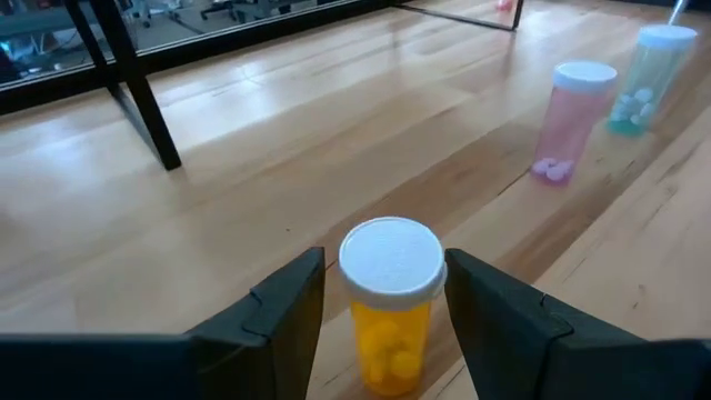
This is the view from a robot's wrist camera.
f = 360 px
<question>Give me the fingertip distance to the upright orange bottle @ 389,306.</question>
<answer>29 millimeters.</answer>
